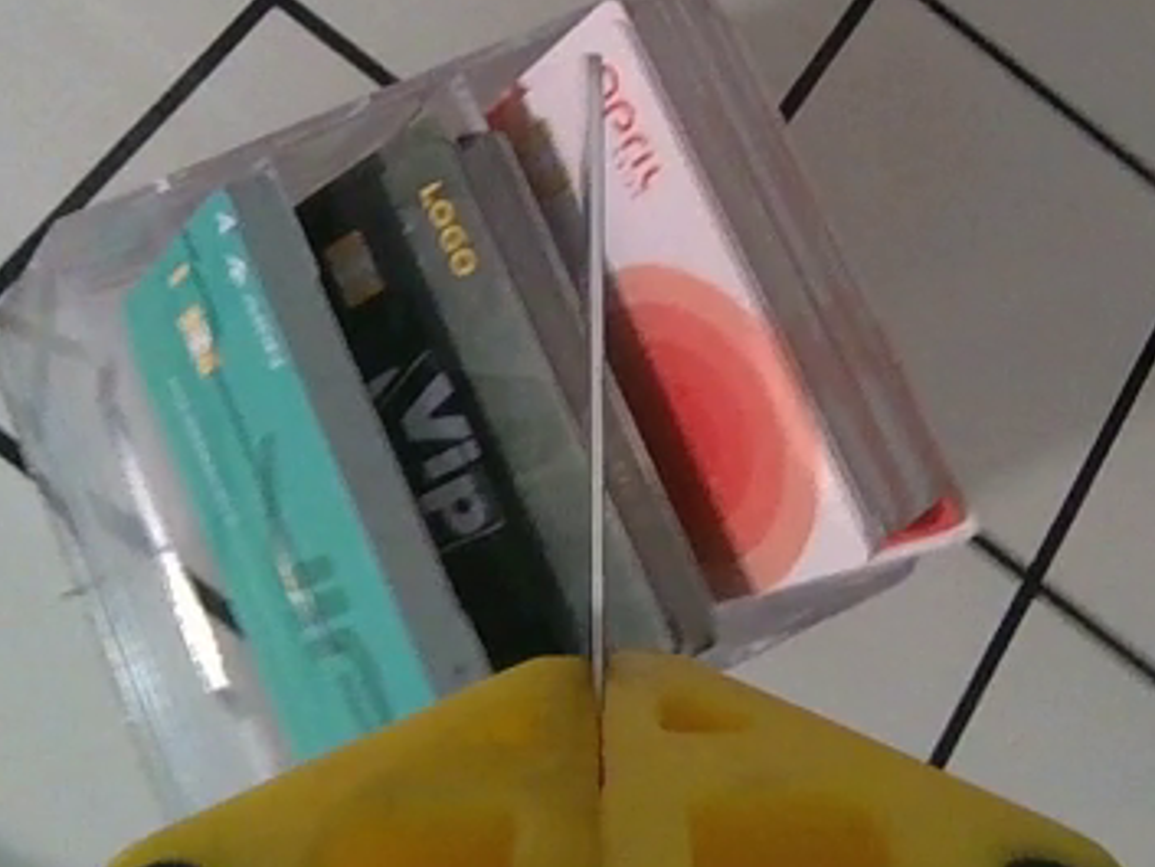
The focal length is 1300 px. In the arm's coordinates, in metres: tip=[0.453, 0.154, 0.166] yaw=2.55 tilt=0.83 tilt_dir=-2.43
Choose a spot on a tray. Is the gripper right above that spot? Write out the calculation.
Tray: at (93, 433)
Where the gripper would land: (357, 706)
Error right in the image ≈ -0.048 m
Error up in the image ≈ 0.047 m
Image right, in the arm's axes = (cos(yaw), sin(yaw)) = (cos(2.55), sin(2.55)) = (-0.830, 0.558)
Image up, in the arm's axes = (-sin(yaw), cos(yaw)) = (-0.558, -0.830)
Move = error right × image right + error up × image up = -0.048 × (-0.830, 0.558) + 0.047 × (-0.558, -0.830) = (0.014, -0.066) m
New position = tip + move = (0.453, 0.154) + (0.014, -0.066) = (0.467, 0.088) m
Distance to move = √(0.014² + (-0.066)²) = 0.067 m
Lined up (within 0.02 m)? 0.067 ≥ 0.02, so no
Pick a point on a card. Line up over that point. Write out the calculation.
Card: at (718, 381)
Where the gripper would land: (357, 706)
Error right in the image ≈ 0.043 m
Error up in the image ≈ 0.045 m
Image right, in the arm's axes = (cos(yaw), sin(yaw)) = (cos(2.55), sin(2.55)) = (-0.830, 0.558)
Image up, in the arm's axes = (-sin(yaw), cos(yaw)) = (-0.558, -0.830)
Move = error right × image right + error up × image up = 0.043 × (-0.830, 0.558) + 0.045 × (-0.558, -0.830) = (-0.061, -0.013) m
New position = tip + move = (0.453, 0.154) + (-0.061, -0.013) = (0.392, 0.141) m
Distance to move = √((-0.061)² + (-0.013)²) = 0.062 m
Lined up already (within 0.02 m)? 0.062 ≥ 0.02, so no
